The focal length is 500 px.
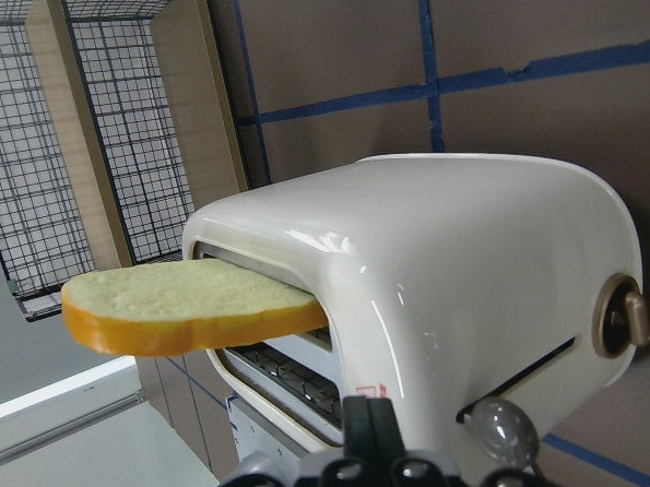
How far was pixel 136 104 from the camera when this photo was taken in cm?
67.9

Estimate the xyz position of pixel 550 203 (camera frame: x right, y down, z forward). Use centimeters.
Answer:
(10.1, -1.8, 22.4)

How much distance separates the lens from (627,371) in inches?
10.95

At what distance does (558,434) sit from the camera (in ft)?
1.077

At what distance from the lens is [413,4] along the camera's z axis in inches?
12.83

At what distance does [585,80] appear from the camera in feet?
0.831

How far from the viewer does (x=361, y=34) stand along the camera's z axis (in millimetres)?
373

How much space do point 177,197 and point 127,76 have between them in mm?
171

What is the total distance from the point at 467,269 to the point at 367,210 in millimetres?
53

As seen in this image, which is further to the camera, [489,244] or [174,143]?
[174,143]

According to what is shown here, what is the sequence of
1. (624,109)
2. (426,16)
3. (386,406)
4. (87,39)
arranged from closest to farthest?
(386,406) → (624,109) → (426,16) → (87,39)

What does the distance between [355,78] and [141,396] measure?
140.7cm

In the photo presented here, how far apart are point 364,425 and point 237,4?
18.40 inches

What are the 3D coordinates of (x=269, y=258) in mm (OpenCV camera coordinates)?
(-25, 7, 231)

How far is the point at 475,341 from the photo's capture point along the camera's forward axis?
0.181 meters

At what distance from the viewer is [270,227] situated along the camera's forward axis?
23.4 centimetres

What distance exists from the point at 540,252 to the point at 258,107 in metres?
0.380

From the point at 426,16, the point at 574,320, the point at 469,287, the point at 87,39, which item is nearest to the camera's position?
the point at 469,287

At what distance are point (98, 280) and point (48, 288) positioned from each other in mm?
426

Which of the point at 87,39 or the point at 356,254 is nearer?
the point at 356,254

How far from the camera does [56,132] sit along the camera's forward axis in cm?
60.0

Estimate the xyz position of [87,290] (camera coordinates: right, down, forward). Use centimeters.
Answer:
(-10.4, 2.1, 22.3)
